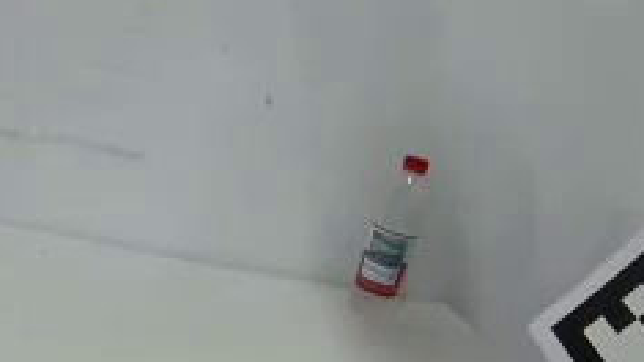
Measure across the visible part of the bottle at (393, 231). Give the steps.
Physical size ≈ 20.0 cm
Opposite edges: (374, 295), (416, 156)
Size in the image = √((416 − 374)² + (295 − 156)²) = 145 px
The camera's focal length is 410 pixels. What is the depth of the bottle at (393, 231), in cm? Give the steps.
Distance = focal length × physical size ÷ size in the image = 410 × 20.0 ÷ 145 = 56.6 cm
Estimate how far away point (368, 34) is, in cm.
59.1
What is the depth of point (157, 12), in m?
0.56
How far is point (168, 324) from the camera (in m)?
0.45
